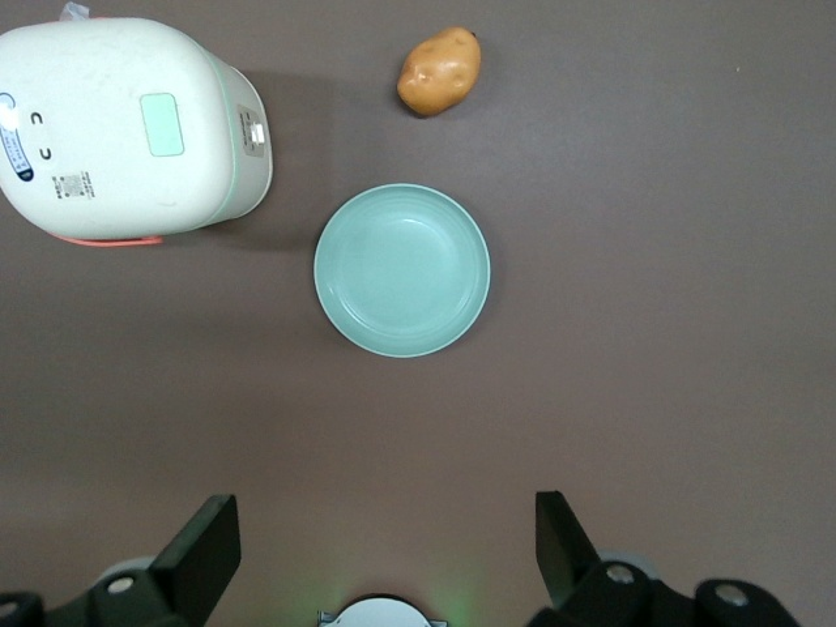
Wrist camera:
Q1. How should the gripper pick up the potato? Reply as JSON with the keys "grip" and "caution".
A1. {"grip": "close the jaws gently across its narrower sides", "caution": "its rounded, smooth surface could roll or slip"}

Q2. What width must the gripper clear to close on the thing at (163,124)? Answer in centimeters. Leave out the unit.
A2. 2.6

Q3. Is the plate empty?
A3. Yes, there is nothing on the plate.

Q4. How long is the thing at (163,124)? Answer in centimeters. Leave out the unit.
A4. 4.5

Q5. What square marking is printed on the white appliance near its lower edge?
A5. It has a grey square code that looks like a QR code, with small print beside it.

